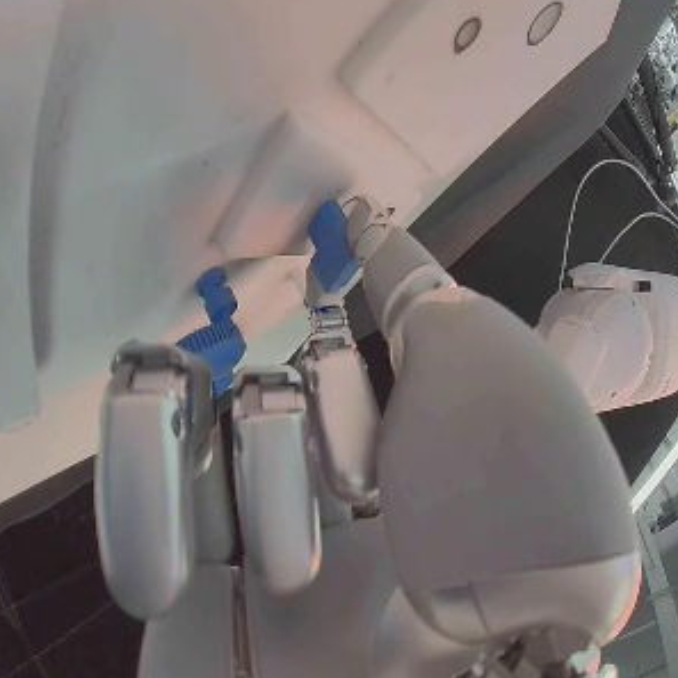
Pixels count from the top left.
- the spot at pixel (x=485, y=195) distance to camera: 12.2 in
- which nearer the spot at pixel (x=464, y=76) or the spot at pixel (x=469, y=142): The spot at pixel (x=464, y=76)
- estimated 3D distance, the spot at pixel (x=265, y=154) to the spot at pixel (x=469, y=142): 5.2 in
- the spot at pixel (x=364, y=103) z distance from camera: 3.5 in
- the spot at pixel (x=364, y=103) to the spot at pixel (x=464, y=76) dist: 1.9 in
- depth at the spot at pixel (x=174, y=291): 4.8 in
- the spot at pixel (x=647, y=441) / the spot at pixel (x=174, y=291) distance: 57.4 in
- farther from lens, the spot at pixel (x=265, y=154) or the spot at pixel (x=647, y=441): The spot at pixel (x=647, y=441)
